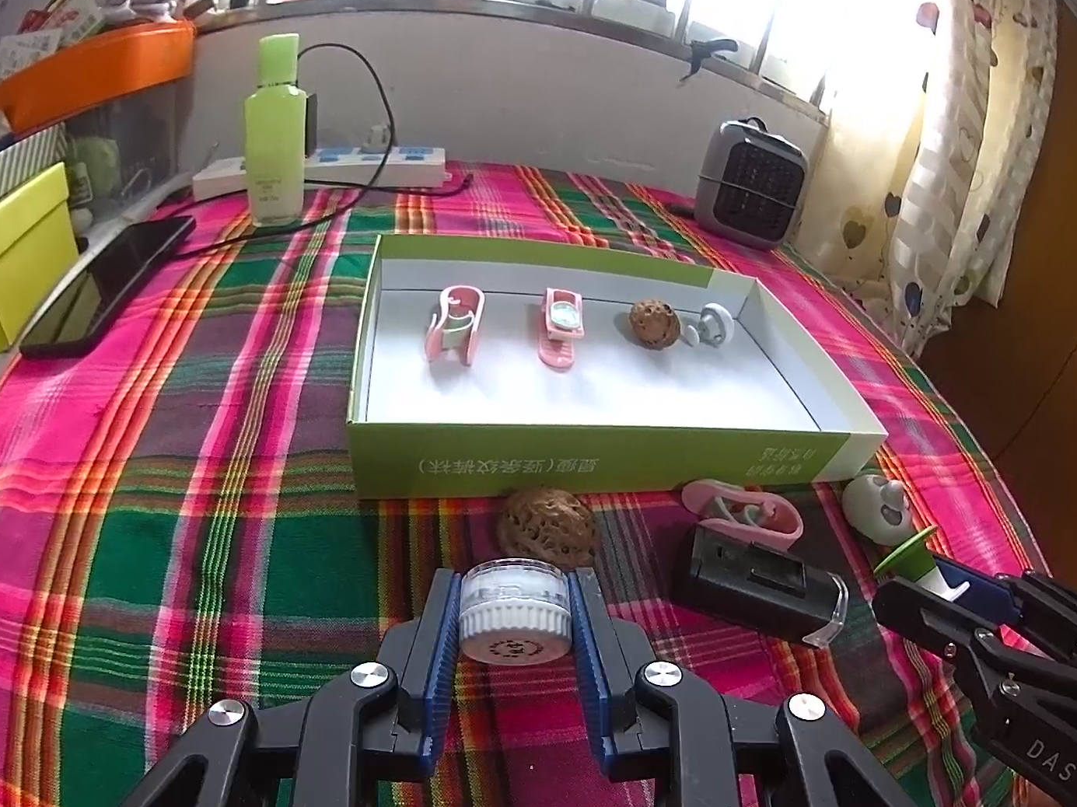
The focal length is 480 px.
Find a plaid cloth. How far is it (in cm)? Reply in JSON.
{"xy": [148, 537], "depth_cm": 13.3}
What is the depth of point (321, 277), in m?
0.251
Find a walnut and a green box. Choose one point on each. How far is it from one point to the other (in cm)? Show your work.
Walnut: pixel (545, 523), depth ≈ 13.6 cm
Green box: pixel (766, 411), depth ≈ 23.3 cm
Offset across the image ≈ 13.6 cm
Depth offset = 23.3 − 13.6 = 9.7 cm
Straight-line distance = √(offset across the image² + depth offset²) = √(13.6² + 9.7²) = 16.7 cm
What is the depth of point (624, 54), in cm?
45.3
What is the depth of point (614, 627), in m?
0.095
